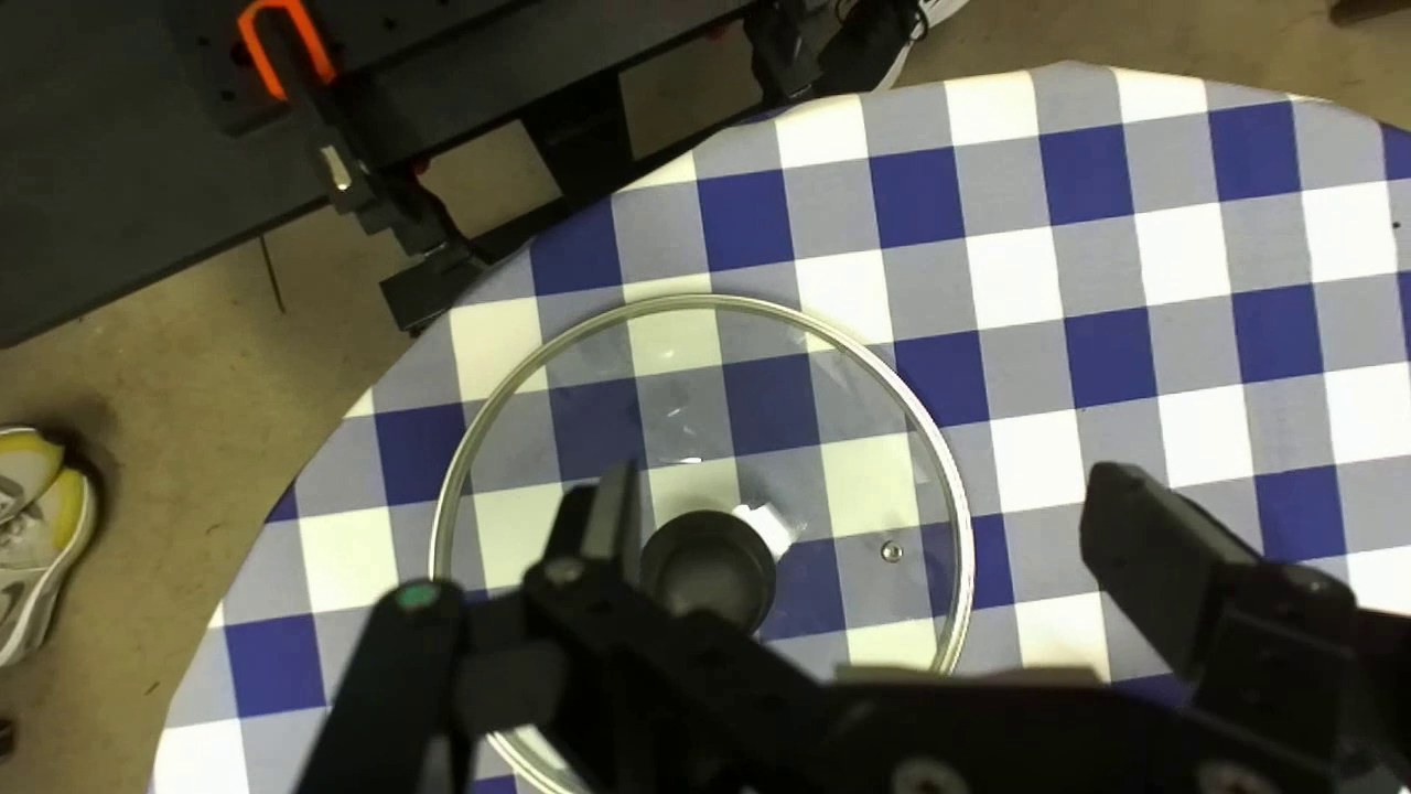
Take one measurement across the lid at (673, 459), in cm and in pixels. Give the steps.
True span: about 23.4 cm
Opposite edges: (479, 411), (970, 533)
Span in the image = sqrt((970 - 479)^2 + (533 - 411)^2) = 506 px
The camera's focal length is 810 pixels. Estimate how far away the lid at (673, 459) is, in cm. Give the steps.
Depth = focal length * true span / span in the image = 810 * 23.4 / 506 = 37.5 cm
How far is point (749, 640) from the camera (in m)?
0.096
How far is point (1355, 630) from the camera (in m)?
0.111
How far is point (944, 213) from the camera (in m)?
0.376
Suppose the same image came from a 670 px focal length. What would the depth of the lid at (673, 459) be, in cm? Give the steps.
Depth = focal length * true span / span in the image = 670 * 23.4 / 506 = 31.0 cm
